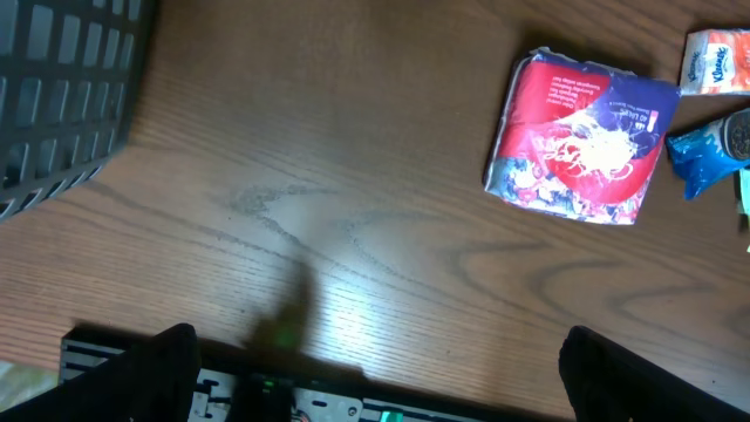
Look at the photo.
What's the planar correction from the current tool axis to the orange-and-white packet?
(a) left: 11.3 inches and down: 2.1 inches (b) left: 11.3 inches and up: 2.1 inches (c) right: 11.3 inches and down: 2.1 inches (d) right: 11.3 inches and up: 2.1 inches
d
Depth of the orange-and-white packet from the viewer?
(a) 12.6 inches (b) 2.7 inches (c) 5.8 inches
a
